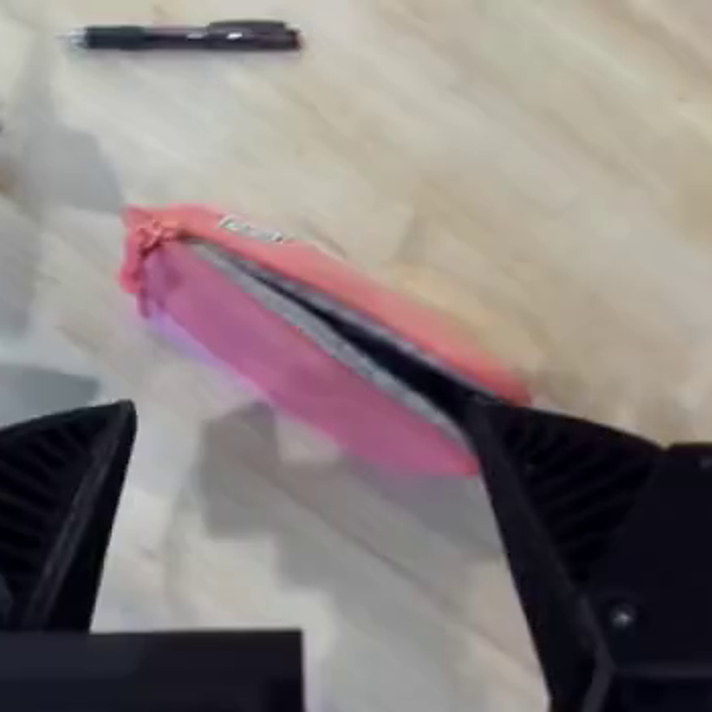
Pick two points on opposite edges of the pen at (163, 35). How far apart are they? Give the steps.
True size: about 13.9 cm
Edge pixels: (68, 35), (300, 35)
Apparent size = 300 - 68 = 232 px
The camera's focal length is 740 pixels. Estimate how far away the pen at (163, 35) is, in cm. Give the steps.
Distance from the camera = focal length * true size / apparent size = 740 * 13.9 / 232 = 44.3 cm
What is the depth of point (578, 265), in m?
0.444
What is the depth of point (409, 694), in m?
0.435
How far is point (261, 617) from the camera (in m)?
0.437
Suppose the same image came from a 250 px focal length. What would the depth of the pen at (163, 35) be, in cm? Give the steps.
Distance from the camera = focal length * true size / apparent size = 250 * 13.9 / 232 = 15.0 cm
